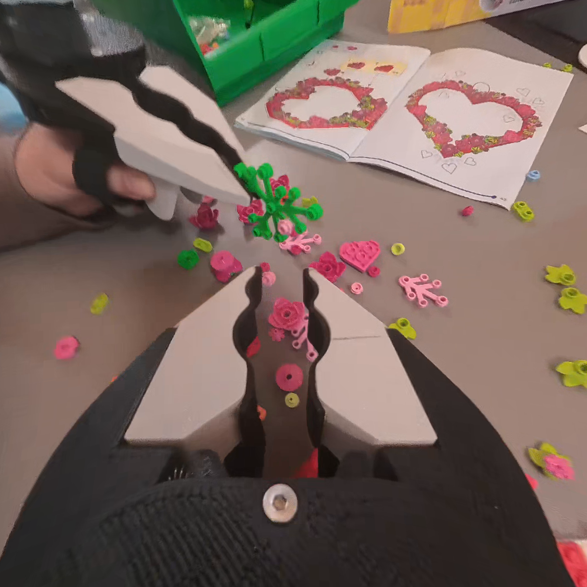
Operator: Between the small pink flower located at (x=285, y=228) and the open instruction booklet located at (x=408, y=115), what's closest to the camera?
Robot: the small pink flower
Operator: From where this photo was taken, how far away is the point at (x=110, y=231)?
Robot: ~250 mm
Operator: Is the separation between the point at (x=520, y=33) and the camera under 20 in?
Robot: yes
